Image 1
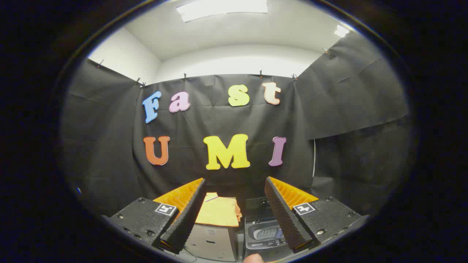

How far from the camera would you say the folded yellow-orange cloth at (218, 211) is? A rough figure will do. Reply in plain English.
39 cm.

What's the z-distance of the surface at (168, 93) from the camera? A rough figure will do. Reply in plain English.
About 96 cm.

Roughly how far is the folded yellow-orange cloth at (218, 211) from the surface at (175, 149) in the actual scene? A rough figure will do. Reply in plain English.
69 cm or so.

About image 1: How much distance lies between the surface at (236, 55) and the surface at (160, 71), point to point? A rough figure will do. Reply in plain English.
Best guess: 138 cm.

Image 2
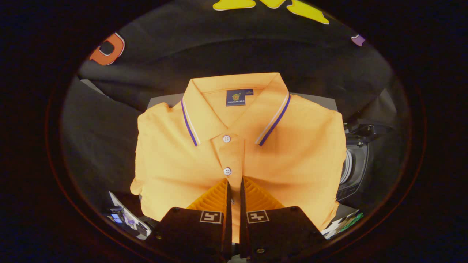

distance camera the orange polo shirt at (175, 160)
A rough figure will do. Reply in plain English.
It's 15 cm away.

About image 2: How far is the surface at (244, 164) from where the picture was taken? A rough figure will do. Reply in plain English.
Estimated at 14 cm.

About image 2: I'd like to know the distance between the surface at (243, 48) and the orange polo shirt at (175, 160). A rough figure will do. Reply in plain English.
My estimate is 47 cm.

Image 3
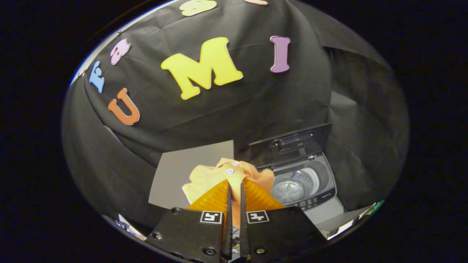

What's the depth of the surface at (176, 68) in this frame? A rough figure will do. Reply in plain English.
Roughly 42 cm from the viewpoint.

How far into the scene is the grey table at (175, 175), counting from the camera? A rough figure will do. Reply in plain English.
37 cm from the camera.

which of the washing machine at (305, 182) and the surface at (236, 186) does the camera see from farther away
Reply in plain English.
The washing machine at (305, 182) is the more distant one.

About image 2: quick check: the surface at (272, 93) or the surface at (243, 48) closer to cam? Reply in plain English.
The surface at (272, 93) sits closer.

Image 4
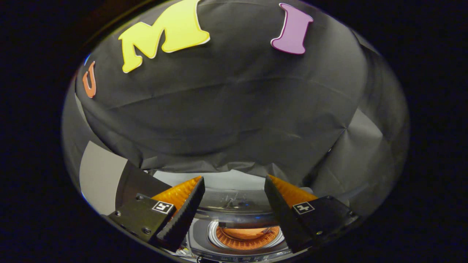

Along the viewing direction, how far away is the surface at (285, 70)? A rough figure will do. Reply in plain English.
Looks like 33 cm.

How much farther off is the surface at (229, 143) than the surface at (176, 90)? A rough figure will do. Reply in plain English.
That's about 34 cm.

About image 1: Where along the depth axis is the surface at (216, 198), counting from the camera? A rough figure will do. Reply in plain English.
Roughly 54 cm from the viewpoint.

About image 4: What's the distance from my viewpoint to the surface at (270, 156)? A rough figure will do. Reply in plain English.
I'd estimate 72 cm.

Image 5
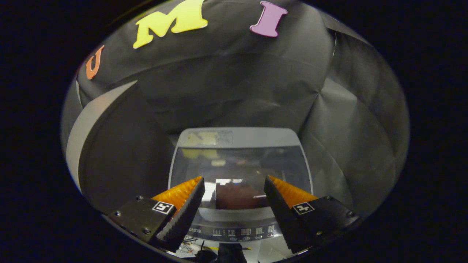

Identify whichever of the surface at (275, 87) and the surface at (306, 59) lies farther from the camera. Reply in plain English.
The surface at (275, 87), I'd say.

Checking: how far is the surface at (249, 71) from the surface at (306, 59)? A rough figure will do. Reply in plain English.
That's roughly 26 cm.

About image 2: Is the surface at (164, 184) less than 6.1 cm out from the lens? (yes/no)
No.

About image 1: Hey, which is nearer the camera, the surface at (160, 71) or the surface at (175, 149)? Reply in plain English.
The surface at (175, 149) is closer to the camera.

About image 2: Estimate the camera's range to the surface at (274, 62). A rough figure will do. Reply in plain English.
It's 43 cm away.

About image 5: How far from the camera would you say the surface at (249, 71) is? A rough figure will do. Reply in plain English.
That's 40 cm.

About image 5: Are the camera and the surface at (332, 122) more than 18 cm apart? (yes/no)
Yes.

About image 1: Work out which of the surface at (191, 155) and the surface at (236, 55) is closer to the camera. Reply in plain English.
the surface at (191, 155)

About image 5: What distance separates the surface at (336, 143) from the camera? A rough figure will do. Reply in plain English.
It's roughly 40 cm from the lens.

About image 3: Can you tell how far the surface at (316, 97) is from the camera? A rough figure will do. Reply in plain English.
Estimated at 63 cm.

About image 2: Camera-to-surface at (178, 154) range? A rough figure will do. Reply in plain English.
15 cm, roughly.

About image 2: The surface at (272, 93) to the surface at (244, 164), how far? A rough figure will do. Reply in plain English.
It comes to 11 cm.

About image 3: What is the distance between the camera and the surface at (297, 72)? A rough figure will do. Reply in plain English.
54 cm, roughly.

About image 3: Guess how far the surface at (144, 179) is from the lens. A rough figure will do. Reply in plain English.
Around 77 cm.

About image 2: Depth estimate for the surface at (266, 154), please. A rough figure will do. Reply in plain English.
Roughly 14 cm.

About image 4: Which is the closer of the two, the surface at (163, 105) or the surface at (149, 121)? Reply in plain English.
The surface at (163, 105), by the look of it.

